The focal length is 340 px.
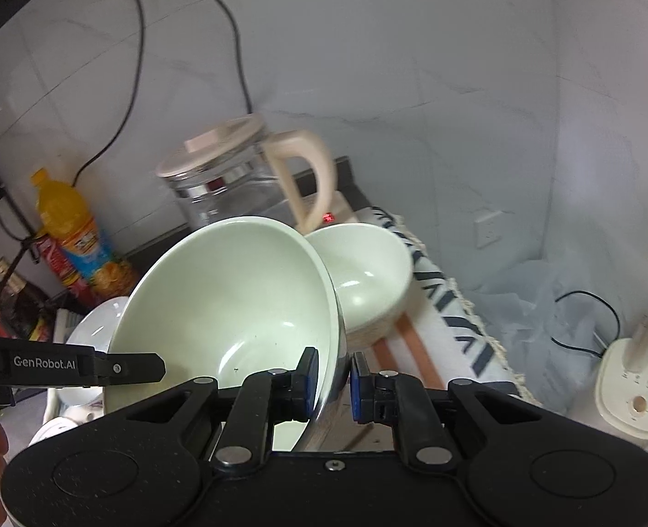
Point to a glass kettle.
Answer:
[232, 174]

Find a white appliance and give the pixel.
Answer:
[632,385]

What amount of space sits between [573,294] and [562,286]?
42 mm

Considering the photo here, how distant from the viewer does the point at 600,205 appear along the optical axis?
59.8 cm

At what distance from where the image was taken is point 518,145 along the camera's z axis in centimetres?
65.6

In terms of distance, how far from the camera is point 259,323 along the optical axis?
0.19 m

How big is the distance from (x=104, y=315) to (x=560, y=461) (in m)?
0.60

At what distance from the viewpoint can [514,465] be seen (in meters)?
0.05

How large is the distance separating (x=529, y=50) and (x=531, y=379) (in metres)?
0.76

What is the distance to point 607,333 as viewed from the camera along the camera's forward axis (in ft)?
2.18

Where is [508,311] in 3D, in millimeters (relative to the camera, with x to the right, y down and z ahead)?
(473, 122, 781)

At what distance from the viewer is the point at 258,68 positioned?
0.45m

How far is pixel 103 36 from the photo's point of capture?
0.34m

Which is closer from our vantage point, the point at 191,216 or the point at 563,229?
the point at 191,216

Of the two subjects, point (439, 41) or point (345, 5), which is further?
point (439, 41)

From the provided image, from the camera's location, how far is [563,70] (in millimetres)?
529

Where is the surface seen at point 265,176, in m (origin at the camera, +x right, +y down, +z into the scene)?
(-0.067, -0.099, 0.379)

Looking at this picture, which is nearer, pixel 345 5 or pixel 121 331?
pixel 121 331

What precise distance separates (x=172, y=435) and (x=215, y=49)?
0.51 metres
